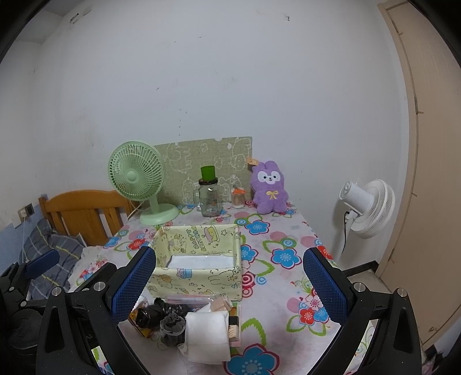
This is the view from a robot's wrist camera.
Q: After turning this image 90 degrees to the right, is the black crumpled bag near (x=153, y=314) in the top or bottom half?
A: top
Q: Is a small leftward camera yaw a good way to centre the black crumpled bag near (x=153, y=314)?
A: yes
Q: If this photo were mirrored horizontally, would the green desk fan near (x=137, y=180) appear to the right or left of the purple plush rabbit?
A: right
